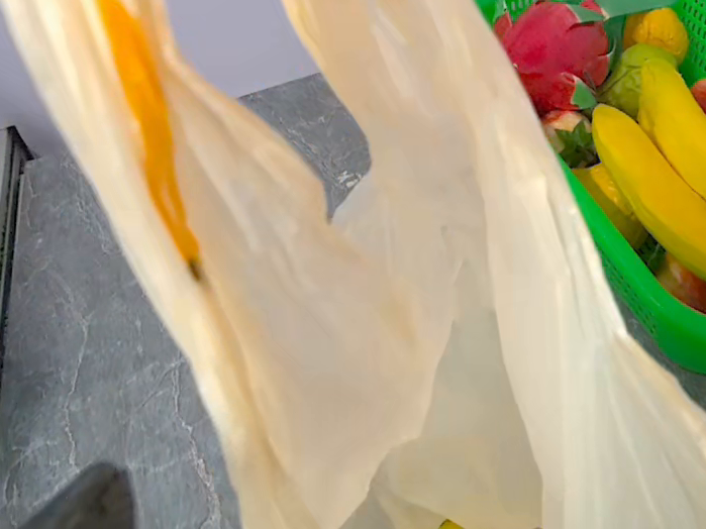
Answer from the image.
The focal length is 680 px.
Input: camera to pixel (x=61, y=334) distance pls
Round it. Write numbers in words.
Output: twenty-two inches
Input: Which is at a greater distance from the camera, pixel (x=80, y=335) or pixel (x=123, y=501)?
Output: pixel (x=80, y=335)
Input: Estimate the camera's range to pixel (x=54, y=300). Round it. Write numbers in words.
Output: twenty-three inches
